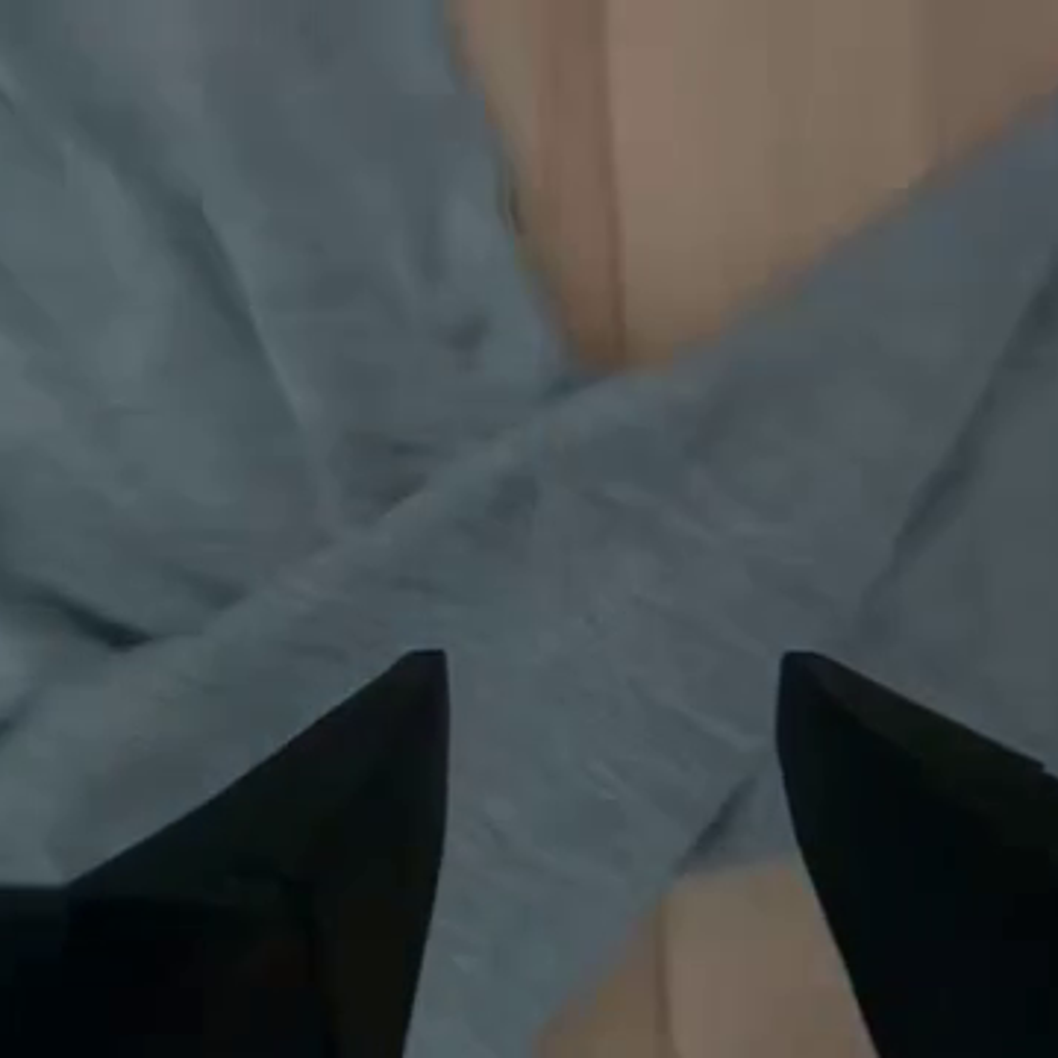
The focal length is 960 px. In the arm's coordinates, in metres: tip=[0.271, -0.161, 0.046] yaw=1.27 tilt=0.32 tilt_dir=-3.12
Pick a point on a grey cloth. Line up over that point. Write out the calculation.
Grey cloth: pixel (104, 430)
Spot straight below the gripper: (632, 640)
Offset right in the picture ≈ -0.092 m
Offset up in the picture ≈ 0.035 m
Picture right, in the arm's axes = (cos(yaw), sin(yaw)) = (cos(1.27), sin(1.27)) = (0.296, 0.955)
Picture up, in the arm's axes = (-sin(yaw), cos(yaw)) = (-0.955, 0.296)
Move = offset right × picture right + offset up × picture up = -0.092 × (0.296, 0.955) + 0.035 × (-0.955, 0.296) = (-0.061, -0.077) m
Goal = tip + move = (0.271, -0.161) + (-0.061, -0.077) = (0.210, -0.238) m
Distance to move = √((-0.061)² + (-0.077)²) = 0.098 m
Already lined up (within 0.02 m)? 0.098 ≥ 0.02, so no
